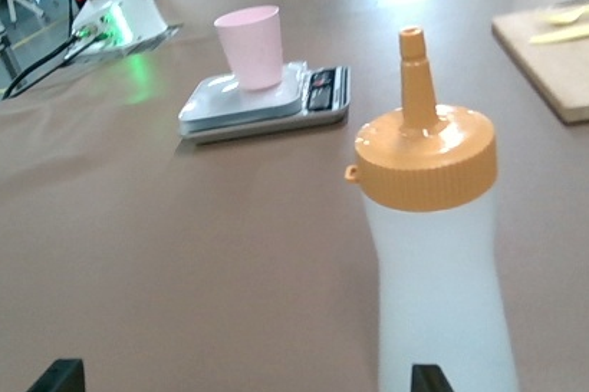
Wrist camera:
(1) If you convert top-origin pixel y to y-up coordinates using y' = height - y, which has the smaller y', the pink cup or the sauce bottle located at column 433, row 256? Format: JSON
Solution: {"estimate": "the sauce bottle"}
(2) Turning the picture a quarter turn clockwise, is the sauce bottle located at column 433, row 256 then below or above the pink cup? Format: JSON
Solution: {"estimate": "below"}
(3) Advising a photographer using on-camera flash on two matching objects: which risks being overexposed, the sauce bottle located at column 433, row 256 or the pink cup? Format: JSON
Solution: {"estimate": "the sauce bottle"}
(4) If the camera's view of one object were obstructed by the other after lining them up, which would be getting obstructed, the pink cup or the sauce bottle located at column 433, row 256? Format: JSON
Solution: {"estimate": "the pink cup"}
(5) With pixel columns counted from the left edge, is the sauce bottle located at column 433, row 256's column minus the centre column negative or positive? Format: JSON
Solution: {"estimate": "positive"}
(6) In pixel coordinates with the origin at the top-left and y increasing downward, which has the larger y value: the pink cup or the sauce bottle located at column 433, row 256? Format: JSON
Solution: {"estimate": "the sauce bottle"}
